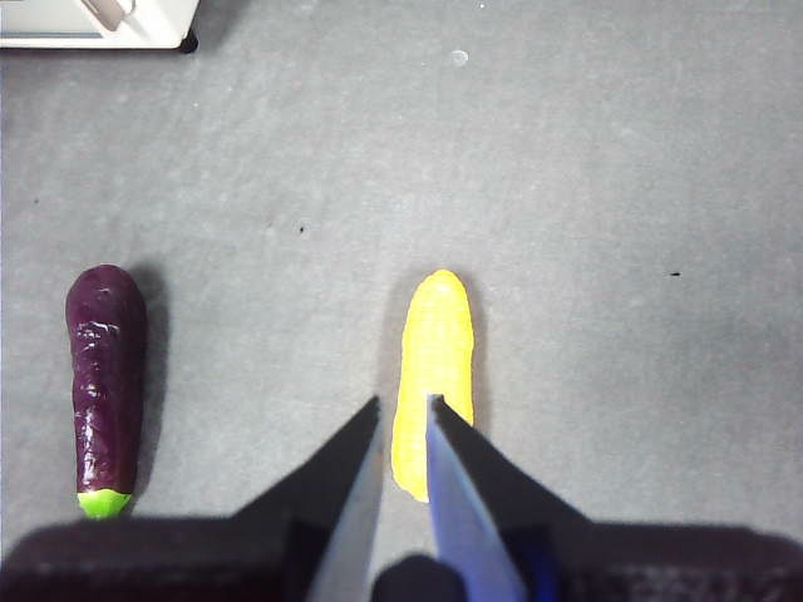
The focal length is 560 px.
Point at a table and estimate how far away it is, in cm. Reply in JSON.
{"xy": [604, 188], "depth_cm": 37.7}
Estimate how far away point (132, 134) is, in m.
0.440
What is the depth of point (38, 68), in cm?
47.8
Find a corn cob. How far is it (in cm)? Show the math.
Location: (433, 376)
Edges: (399, 382), (472, 390)
Size in pixels = √((472 - 399)² + (390 - 382)²) = 73 px
Actual size ≈ 4.0 cm
Depth = focal length · actual size / size in pixels = 560 · 4.0 / 73 = 30.7 cm
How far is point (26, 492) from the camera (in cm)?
34.9
